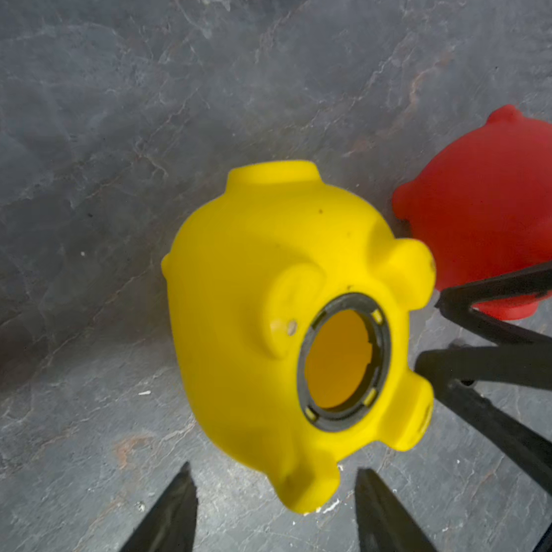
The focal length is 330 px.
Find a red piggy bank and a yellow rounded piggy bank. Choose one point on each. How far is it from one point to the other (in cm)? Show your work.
Red piggy bank: pixel (501, 202), depth ≈ 19.0 cm
Yellow rounded piggy bank: pixel (296, 281), depth ≈ 9.7 cm
Difference across the image ≈ 13.1 cm
Depth difference = 19.0 - 9.7 = 9.3 cm
Straight-line distance = √(difference across the image² + depth difference²) = √(13.1² + 9.3²) = 16.1 cm
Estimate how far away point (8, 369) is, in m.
0.148
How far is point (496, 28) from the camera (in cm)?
34.2
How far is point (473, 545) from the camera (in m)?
0.278
